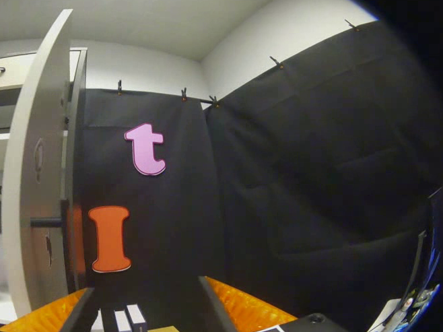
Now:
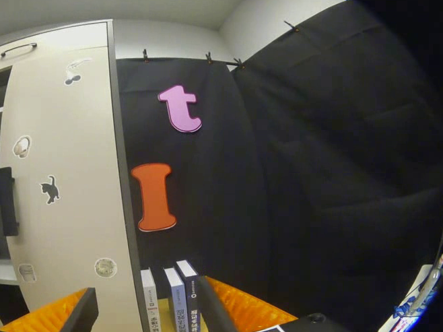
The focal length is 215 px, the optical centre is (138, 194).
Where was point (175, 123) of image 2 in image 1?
[138, 165]
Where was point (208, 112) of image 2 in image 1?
[174, 154]
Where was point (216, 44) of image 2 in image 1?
[195, 78]
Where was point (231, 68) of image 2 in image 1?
[204, 106]
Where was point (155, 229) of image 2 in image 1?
[108, 271]
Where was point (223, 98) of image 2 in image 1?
[191, 139]
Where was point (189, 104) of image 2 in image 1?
[155, 145]
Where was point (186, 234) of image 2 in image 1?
[139, 277]
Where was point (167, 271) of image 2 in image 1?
[117, 314]
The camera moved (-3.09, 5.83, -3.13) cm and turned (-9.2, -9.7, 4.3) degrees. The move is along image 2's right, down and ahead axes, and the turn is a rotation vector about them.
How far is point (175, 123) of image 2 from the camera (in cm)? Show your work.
Same point in image 1: (138, 165)
Lens distortion: too large to triangulate
Estimated depth: about 90.7 cm
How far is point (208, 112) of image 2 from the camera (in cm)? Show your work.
Same point in image 1: (174, 154)
Lens distortion: too large to triangulate
Estimated depth: about 92.6 cm
